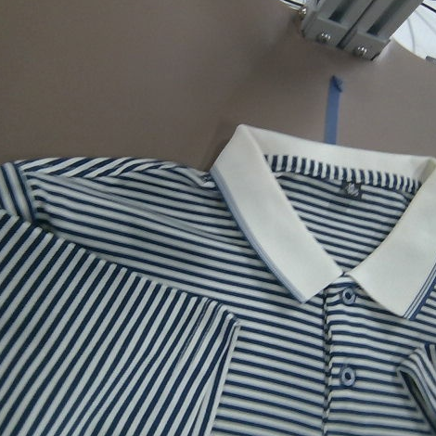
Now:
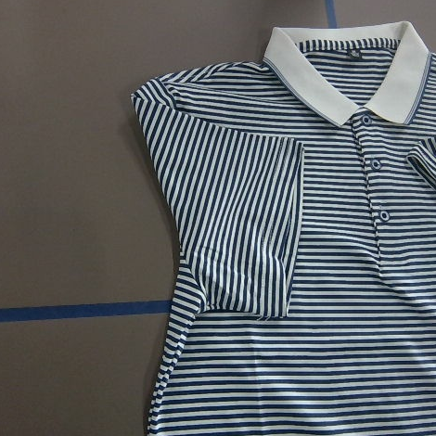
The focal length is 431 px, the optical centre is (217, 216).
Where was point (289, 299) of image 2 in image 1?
out of view
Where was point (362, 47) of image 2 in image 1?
[365, 182]
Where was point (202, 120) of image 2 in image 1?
[79, 246]
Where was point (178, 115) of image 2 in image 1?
[33, 233]
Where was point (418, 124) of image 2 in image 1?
[425, 316]
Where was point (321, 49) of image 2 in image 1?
[303, 172]
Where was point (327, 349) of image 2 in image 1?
out of view
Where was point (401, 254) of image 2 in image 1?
out of view
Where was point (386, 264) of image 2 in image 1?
out of view
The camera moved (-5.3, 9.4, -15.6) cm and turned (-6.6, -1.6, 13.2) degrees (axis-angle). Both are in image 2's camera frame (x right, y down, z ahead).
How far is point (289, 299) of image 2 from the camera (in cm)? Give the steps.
Match in image 1: out of view, so can't triangulate
Estimated depth ≈ 36.3 cm
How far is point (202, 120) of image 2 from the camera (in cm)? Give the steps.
Match in image 1: (79, 246)
Lens distortion: small
Without the rotation = (79, 246) rotated by (6.6, 1.6, -13.2) degrees = (97, 226)
Parallax in y = 226 − 120 = 106 px
Pixels from centre = 226 − 216 = 10 px
Depth = (focal length × move down − pixels from centre × move ahead) ÷ parallax = (431 × 9.4 − 10 × (-15.6)) ÷ 106 = (4051.4 − (-156)) ÷ 106 = 4207.4 ÷ 106 = 39.7 cm
